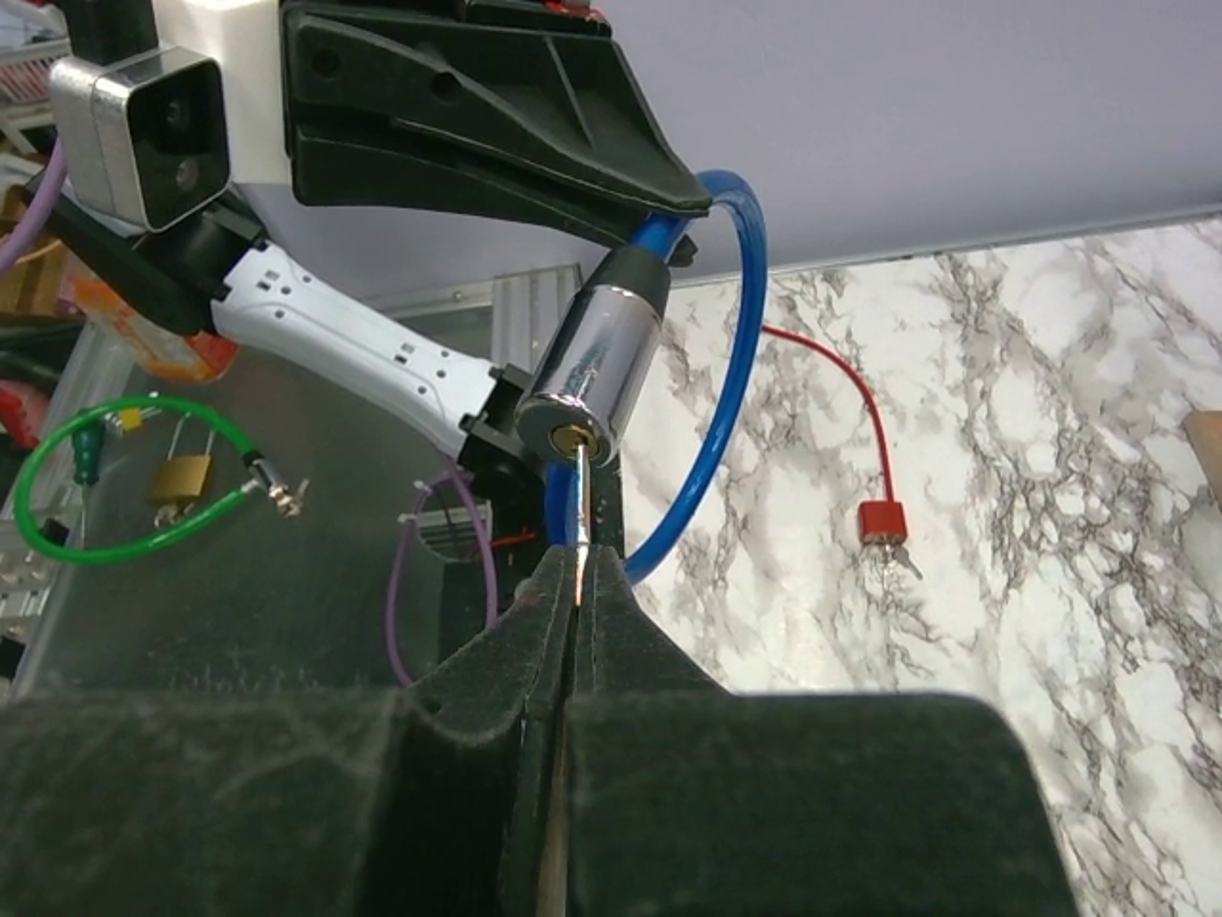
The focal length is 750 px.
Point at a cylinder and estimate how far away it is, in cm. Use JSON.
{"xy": [587, 383], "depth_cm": 16.4}
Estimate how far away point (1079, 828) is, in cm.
47.4
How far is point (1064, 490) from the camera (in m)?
0.600
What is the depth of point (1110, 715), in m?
0.507
